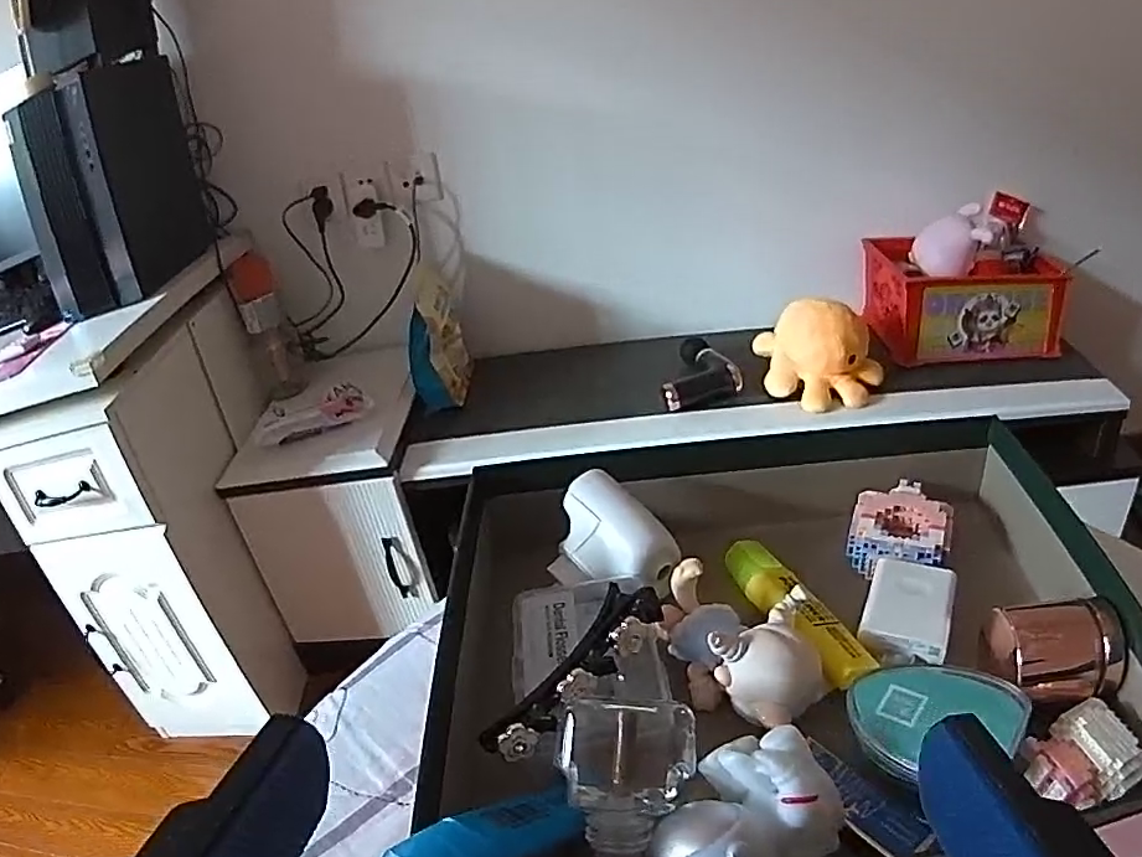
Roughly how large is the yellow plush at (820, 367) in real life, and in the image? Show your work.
Actual size ≈ 16.8 cm
Endpoints: (798, 299), (832, 404)
Size in pixels = sqrt((832 - 798)^2 + (404 - 299)^2) = 110 px
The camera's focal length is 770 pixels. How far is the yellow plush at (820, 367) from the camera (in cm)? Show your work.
Distance from the camera = focal length * actual size / size in pixels = 770 * 16.8 / 110 = 117.6 cm
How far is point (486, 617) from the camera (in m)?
0.338
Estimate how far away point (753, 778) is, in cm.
23.1
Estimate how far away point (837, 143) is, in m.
1.177
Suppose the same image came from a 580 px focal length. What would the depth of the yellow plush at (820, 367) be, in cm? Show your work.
Distance from the camera = focal length * actual size / size in pixels = 580 * 16.8 / 110 = 88.6 cm
